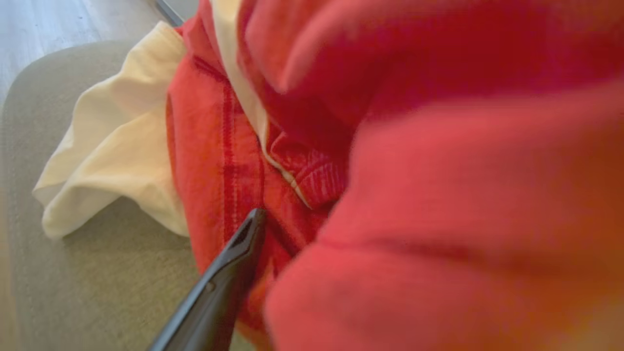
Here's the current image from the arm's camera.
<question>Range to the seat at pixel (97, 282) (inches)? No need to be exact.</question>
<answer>5 in</answer>
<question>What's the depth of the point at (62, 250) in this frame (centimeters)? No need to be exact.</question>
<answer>13 cm</answer>
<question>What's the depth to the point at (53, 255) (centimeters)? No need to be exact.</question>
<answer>13 cm</answer>
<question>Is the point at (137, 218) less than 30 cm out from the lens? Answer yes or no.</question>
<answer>yes</answer>
